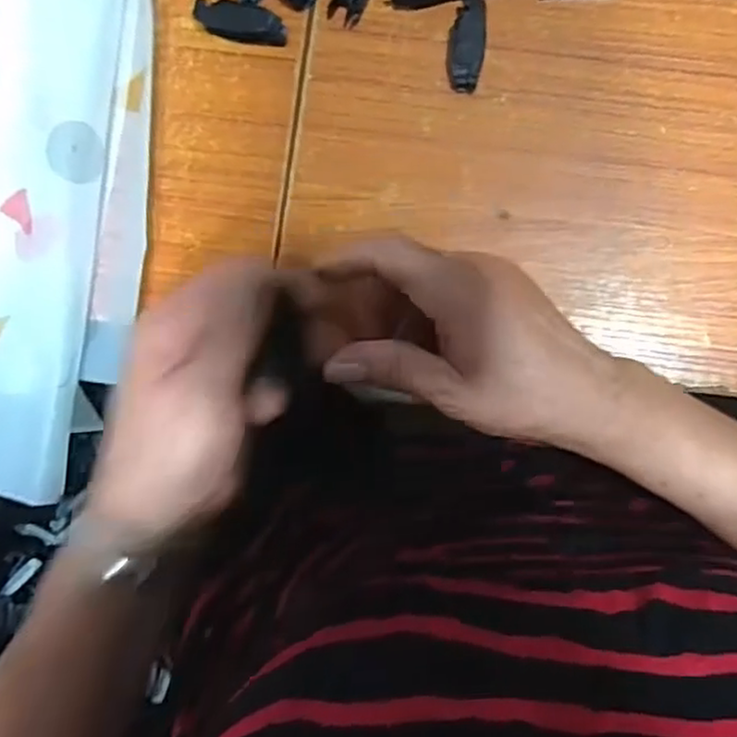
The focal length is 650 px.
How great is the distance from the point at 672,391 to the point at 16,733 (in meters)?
0.300

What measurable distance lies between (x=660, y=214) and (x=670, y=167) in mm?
28

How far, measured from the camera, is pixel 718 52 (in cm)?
32.5

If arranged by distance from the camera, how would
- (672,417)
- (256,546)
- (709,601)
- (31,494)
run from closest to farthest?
(709,601), (672,417), (31,494), (256,546)

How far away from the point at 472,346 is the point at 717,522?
0.133 meters

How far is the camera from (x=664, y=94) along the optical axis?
0.331 m

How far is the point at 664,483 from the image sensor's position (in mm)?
270

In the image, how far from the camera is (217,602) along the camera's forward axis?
1.484 ft

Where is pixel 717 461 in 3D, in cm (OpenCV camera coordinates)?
(15.2, 4.1, 26.7)

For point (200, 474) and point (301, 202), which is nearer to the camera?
point (200, 474)

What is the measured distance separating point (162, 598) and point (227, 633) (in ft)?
0.474

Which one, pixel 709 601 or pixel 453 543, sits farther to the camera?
pixel 453 543

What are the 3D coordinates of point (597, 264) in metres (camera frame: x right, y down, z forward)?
(0.130, -0.059, 0.349)

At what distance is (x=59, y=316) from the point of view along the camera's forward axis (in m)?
0.376

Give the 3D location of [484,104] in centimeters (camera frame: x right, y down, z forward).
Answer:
(6.6, -15.1, 35.1)

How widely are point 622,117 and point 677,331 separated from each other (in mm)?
125

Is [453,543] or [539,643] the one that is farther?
[453,543]

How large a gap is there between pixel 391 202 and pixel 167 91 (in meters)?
0.144

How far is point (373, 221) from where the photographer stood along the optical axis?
367mm

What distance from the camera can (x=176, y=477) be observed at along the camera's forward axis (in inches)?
11.81

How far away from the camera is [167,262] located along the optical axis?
390mm

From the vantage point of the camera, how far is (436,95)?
1.173 ft

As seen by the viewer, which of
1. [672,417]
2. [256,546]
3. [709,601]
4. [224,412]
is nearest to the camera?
[709,601]
